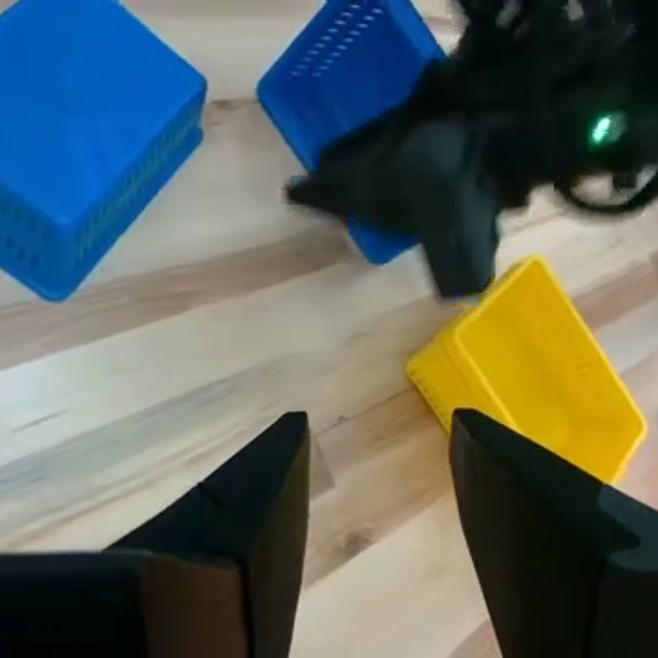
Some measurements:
Q1. The blue basket at <41, 130>: lateral and vertical shift needed to align the TCP? Give it in centimetres. Round it.
A1. Left: 14 cm and up: 5 cm.

Q2. Going 10 cm along the direction the fingers point: short of the blue basket at <41, 130> still? (yes/no)
A2. Yes.

